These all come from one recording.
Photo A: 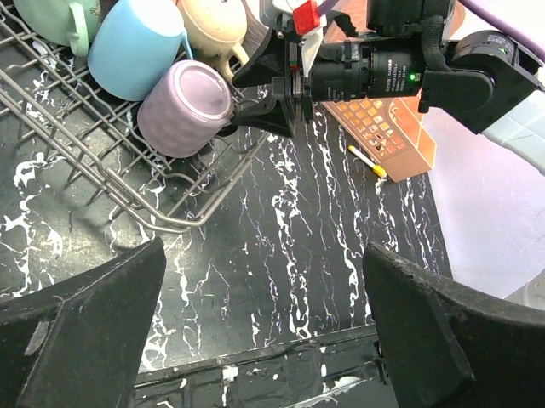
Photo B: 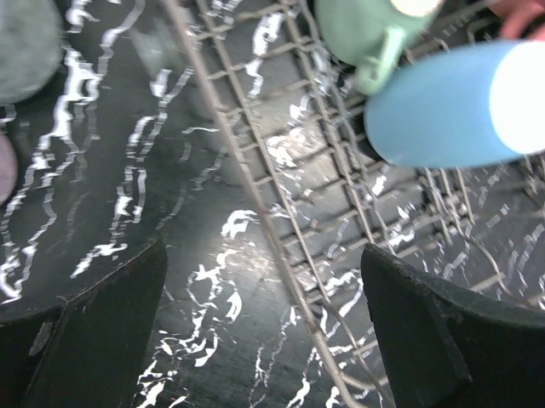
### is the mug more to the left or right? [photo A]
left

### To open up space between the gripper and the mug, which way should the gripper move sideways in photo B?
left

